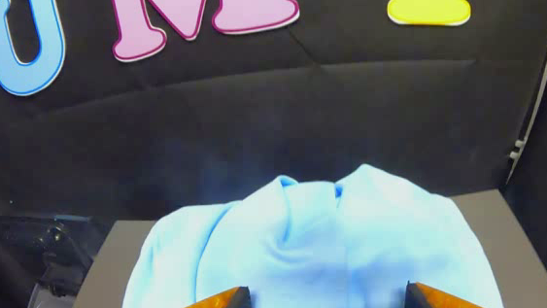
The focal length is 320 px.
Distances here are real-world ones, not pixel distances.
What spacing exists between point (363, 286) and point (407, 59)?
18.69 inches

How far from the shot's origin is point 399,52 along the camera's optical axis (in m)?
0.49

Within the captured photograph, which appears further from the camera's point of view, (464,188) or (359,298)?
(464,188)

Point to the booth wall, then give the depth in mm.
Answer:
(301, 117), 578 mm

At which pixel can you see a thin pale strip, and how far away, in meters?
[542,78], 0.467 meters

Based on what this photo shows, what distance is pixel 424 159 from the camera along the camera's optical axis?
1.988 ft

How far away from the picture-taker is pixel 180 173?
2.202 feet

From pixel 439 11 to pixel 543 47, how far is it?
254 millimetres

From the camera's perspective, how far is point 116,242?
279 mm

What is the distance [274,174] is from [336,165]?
0.13m

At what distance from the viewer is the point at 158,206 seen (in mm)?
730

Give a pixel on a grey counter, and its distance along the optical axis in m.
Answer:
[525, 253], 0.161 m

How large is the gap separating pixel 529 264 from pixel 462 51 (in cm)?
46.6

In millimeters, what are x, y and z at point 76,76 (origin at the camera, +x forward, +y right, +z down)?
(562, -425, -184)

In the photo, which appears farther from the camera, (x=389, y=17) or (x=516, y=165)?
(x=516, y=165)

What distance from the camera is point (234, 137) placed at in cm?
61.4

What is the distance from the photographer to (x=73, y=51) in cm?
53.2

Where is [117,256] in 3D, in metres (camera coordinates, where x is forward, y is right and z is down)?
(0.264, -0.154, 0.108)

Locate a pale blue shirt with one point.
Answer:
[321,262]

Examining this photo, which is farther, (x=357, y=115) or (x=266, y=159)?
(x=266, y=159)

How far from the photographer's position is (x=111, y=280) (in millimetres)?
242
